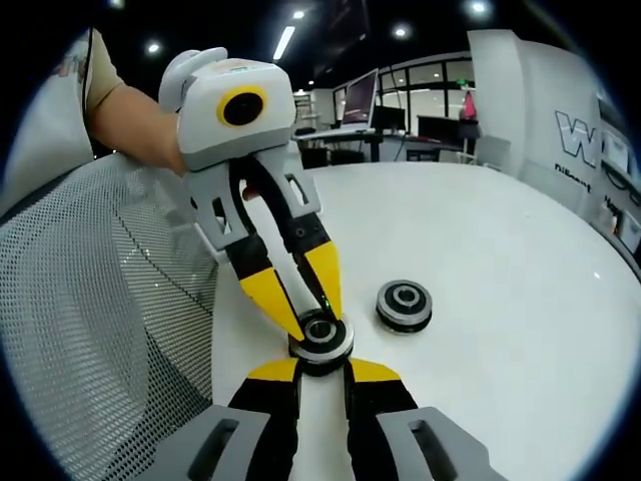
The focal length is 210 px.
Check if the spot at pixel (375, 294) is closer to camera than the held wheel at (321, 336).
No.
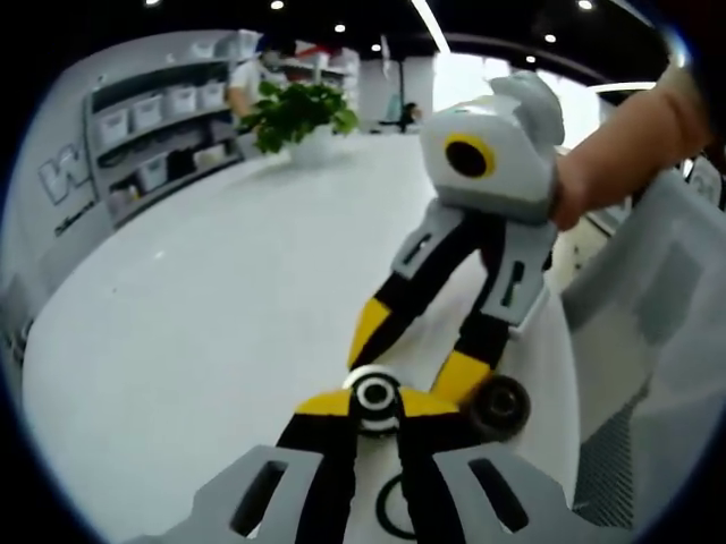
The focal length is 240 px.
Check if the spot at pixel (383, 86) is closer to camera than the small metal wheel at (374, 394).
No.
